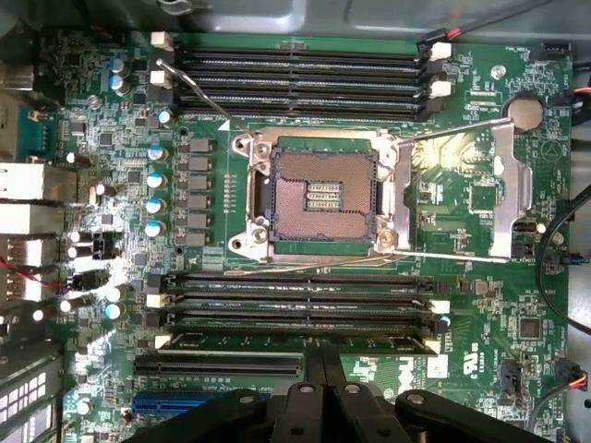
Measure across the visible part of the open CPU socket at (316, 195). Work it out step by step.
True size ≈ 8.4 cm
Endpoints: (248, 194), (401, 198)
Size in pixels = √((401 − 248)² + (198 − 194)²) = 153 px
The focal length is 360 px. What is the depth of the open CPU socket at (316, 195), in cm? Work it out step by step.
Depth = focal length × true size / size in pixels = 360 × 8.4 / 153 = 19.8 cm
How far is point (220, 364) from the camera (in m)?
0.20
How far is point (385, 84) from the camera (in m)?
0.20
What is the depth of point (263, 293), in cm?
20.2
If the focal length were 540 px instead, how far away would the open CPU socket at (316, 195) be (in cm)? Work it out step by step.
Depth = focal length × true size / size in pixels = 540 × 8.4 / 153 = 29.6 cm
